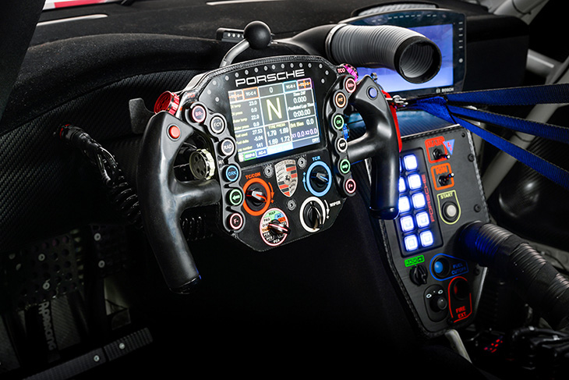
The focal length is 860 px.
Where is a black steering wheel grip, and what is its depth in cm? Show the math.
Position in the image: (169, 200)
Edge pixels: (161, 112), (178, 292)
Span in pixels = √((178 − 161)² + (292 − 112)²) = 181 px
Real span ≈ 19.3 cm
Depth = focal length × real span / span in pixels = 860 × 19.3 / 181 = 91.7 cm
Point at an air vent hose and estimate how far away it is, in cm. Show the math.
Position in the image: (385, 50)
Edge pixels: (326, 38), (440, 62)
Span in pixels = √((440 − 326)² + (62 − 38)²) = 116 px
Real span ≈ 14.6 cm
Depth = focal length × real span / span in pixels = 860 × 14.6 / 116 = 108.2 cm
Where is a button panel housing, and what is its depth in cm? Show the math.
Position in the image: (437, 229)
Edge pixels: (436, 335), (437, 130)
Span in pixels = √((437 − 436)² + (335 − 130)²) = 205 px
Real span ≈ 31.9 cm
Depth = focal length × real span / span in pixels = 860 × 31.9 / 205 = 133.8 cm
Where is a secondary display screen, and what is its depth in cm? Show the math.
Position in the image: (273, 118)
Edge pixels: (234, 131), (316, 104)
Span in pixels = √((316 − 234)² + (131 − 104)²) = 86 px
Real span ≈ 10.3 cm
Depth = focal length × real span / span in pixels = 860 × 10.3 / 86 = 103.0 cm
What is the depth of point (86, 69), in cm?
106.7
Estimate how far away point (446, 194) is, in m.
1.369
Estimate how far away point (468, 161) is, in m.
1.403
